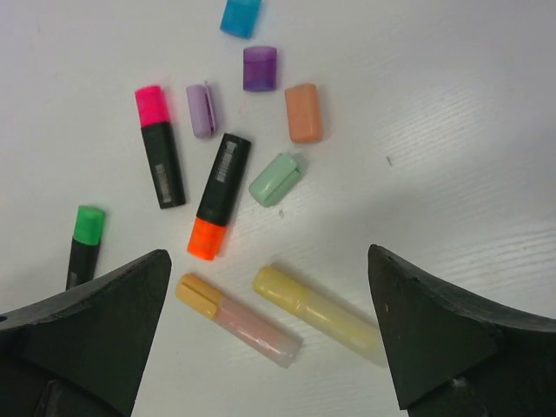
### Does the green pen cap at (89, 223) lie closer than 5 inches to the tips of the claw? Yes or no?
No.

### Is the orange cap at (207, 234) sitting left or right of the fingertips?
left

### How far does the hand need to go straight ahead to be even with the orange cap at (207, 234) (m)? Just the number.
0.085

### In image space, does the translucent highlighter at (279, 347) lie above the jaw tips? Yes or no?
No.

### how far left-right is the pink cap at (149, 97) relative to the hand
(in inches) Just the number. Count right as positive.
-4.1

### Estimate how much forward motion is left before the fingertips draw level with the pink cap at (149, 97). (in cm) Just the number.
17.7

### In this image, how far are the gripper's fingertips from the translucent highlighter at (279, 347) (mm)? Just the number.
153

